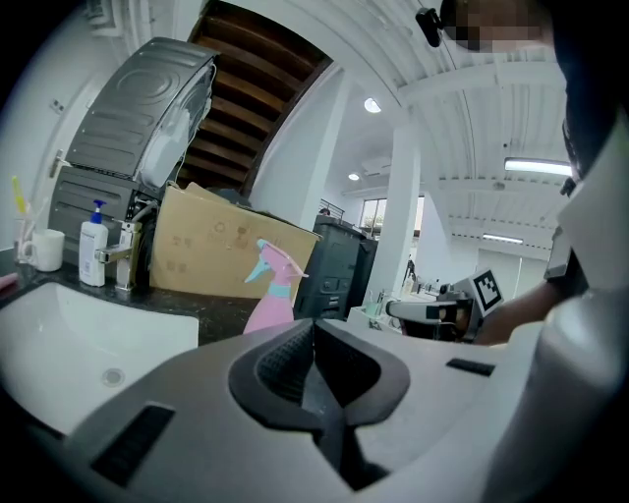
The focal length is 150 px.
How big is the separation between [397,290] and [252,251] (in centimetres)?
122.9

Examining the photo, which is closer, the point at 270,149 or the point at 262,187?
the point at 262,187

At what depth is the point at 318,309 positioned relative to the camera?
1085 mm

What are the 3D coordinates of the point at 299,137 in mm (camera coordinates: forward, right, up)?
(1152, -137, 1030)

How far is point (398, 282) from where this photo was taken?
45.84 inches

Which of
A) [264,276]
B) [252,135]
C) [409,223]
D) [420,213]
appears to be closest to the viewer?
[264,276]

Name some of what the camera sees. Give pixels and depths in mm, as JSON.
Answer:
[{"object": "spray bottle", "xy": [271, 292], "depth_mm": 194}]

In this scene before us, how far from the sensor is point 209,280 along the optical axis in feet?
1.270

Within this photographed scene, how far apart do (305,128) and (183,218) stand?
1.312 metres

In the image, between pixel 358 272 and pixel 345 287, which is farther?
pixel 358 272

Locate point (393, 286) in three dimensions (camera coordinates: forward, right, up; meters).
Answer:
(1.128, 0.657, -0.301)

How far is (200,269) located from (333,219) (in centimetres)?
88.9

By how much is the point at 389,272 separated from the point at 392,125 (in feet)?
5.734

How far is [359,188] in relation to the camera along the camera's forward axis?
16.513 ft

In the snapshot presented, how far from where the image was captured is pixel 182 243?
1.065 feet

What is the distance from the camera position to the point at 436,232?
456.4 cm

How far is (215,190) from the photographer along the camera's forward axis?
1096mm

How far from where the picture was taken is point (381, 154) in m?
3.071
